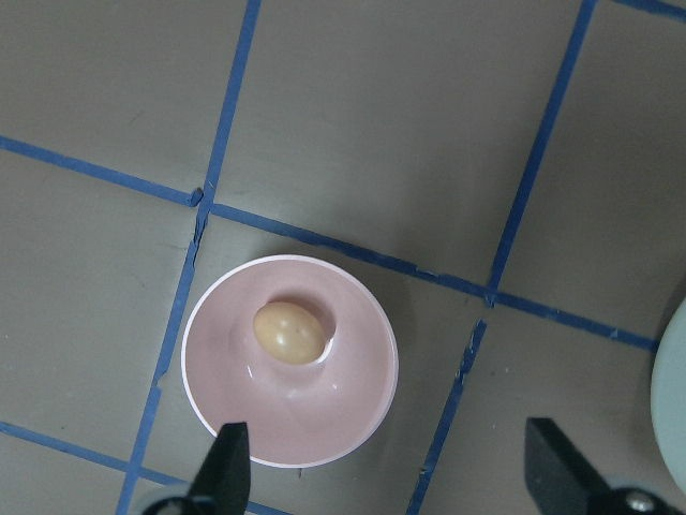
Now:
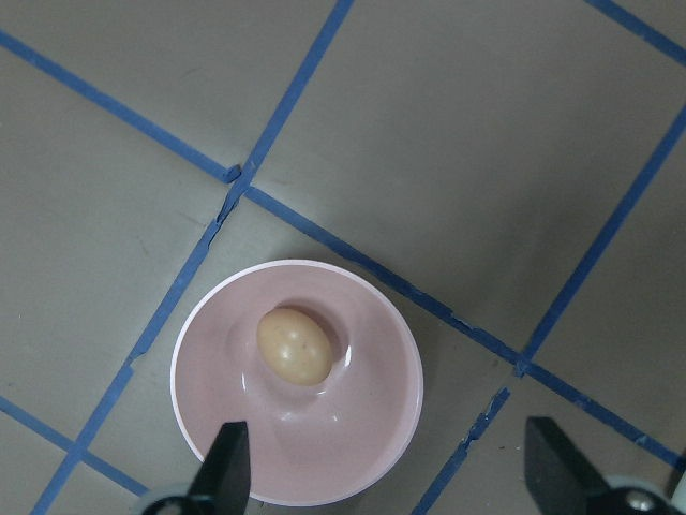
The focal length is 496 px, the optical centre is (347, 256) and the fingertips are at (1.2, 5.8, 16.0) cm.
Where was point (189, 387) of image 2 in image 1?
[204, 391]
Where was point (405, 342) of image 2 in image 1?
[376, 308]
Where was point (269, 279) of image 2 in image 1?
[247, 280]
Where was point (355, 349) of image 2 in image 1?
[341, 321]
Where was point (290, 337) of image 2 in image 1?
[282, 325]
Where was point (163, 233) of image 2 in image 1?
[152, 264]
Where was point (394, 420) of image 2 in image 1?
[382, 373]
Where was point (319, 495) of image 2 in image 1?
[335, 451]
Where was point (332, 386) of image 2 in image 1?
[329, 358]
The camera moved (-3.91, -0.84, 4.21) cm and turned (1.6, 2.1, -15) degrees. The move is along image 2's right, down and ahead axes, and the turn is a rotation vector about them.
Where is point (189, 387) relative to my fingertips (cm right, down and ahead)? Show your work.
Same point in image 1: (204, 391)
Lens distortion: small
Without the rotation = (204, 391) rotated by (-1.6, -2.1, 15) degrees = (151, 363)
Shift in x = 151 - 189 = -38 px
Pixels from centre = 151 - 347 = -196 px
Depth = (focal length * move right - pixels from centre * move ahead) / shift = (496 * (-3.91) - (-196) * 4.21) / (-38) = (-1939.36 - (-825.16)) / (-38) = -1114.2 / (-38) = 29.3 cm
Right of the camera = (x - centre x) * depth / focal length = (189 - 347) * 29.3 / 496 = -9.3 cm
Down from the camera = (y - centre y) * depth / focal length = (387 - 256) * 29.3 / 496 = 7.7 cm
Offset = (right, down, depth) - fingertips = (-9.3, 7.7, 29.3) - (1.2, 5.8, 16.0) = (-10.5, 1.9, 13.3) cm
Would the fingertips close on that exact spot? no
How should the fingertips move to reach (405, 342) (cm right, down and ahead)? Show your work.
Same point in image 1: (376, 308)
Lens distortion: small
Without the rotation = (376, 308) rotated by (-1.6, -2.1, 15) degrees = (342, 325)
Shift in x = 342 - 405 = -63 px
Pixels from centre = 342 - 347 = -5 px
Depth = (focal length * move right - pixels from centre * move ahead) / shift = (496 * (-3.91) - (-5) * 4.21) / (-63) = (-1939.36 - (-21.05)) / (-63) = -1918.31 / (-63) = 30.4 cm
Right of the camera = (x - centre x) * depth / focal length = (405 - 347) * 30.4 / 496 = 3.6 cm
Down from the camera = (y - centre y) * depth / focal length = (342 - 256) * 30.4 / 496 = 5.3 cm
Offset = (right, down, depth) - fingertips = (3.6, 5.3, 30.4) - (1.2, 5.8, 16.0) = (2.4, -0.5, 14.4) cm
Would the fingertips close on that exact spot? no
